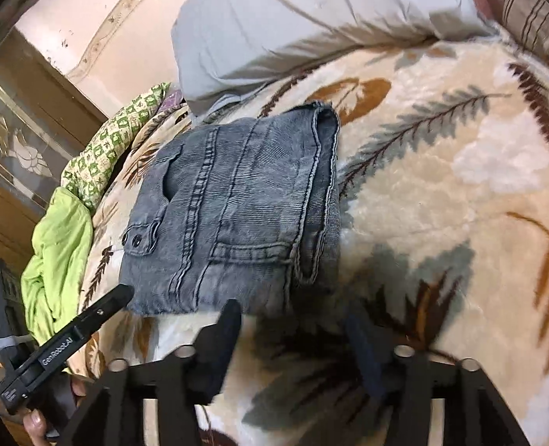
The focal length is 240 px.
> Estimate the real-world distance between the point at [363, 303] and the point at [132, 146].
78.9 cm
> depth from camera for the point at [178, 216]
19.9 cm
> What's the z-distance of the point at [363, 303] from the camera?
13.6 cm
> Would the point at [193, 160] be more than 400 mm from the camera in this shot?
No
